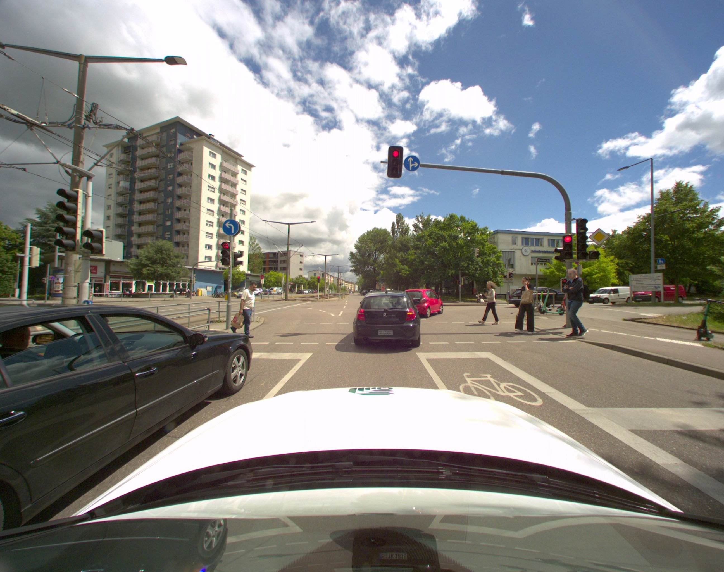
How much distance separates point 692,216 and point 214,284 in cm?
7155

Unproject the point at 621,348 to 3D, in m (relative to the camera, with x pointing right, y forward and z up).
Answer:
(5.73, 6.10, -1.43)

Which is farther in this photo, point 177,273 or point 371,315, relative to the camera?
point 177,273

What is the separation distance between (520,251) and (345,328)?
41.0 meters

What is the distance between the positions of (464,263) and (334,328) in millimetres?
28186

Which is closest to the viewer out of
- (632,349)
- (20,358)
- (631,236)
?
(20,358)

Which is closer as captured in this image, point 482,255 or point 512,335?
point 512,335

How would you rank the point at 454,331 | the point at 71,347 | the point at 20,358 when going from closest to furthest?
1. the point at 20,358
2. the point at 71,347
3. the point at 454,331

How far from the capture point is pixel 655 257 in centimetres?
2009

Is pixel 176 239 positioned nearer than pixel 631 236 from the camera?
No

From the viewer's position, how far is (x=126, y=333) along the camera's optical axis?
3446 mm

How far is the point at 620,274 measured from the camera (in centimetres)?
4114

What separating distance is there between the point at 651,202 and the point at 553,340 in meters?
19.9

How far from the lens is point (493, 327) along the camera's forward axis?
9.66 meters

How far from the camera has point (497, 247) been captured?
1663 inches

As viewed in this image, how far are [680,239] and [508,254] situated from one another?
21.4 m

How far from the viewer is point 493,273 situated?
34.3 metres

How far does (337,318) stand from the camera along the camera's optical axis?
13.2 metres

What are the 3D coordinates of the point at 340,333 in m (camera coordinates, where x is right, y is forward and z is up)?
(-0.85, 8.88, -1.59)

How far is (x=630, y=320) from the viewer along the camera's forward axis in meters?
12.6

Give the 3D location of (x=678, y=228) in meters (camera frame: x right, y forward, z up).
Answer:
(20.88, 18.19, 3.68)

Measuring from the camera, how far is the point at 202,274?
193 feet

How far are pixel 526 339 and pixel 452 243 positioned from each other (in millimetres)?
35257
